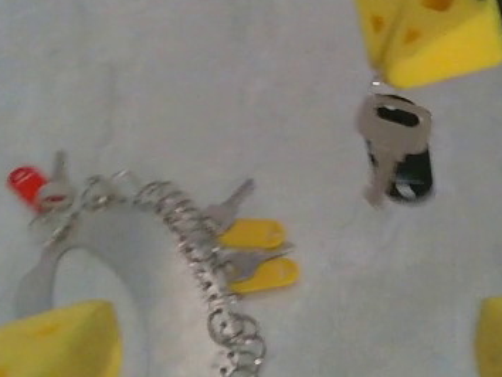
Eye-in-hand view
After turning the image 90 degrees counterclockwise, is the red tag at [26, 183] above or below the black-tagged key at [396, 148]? below
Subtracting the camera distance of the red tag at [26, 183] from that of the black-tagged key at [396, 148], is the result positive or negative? negative
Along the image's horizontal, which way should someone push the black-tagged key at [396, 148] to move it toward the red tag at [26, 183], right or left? left
